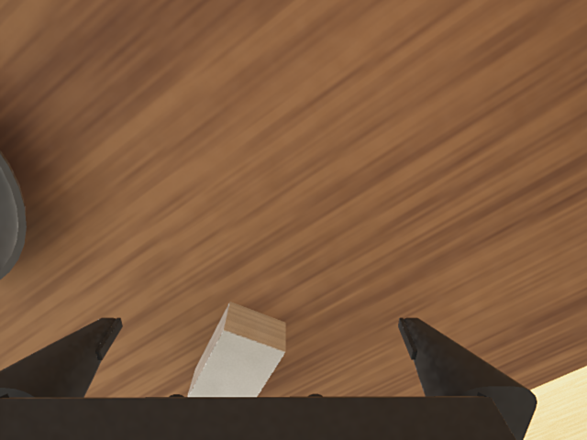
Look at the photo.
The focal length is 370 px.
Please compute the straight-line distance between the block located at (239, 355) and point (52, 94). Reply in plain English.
That's roughly 0.135 m.
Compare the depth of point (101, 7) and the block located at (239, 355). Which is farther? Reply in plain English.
That's the block located at (239, 355).
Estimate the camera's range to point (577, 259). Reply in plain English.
It's 0.178 m away.
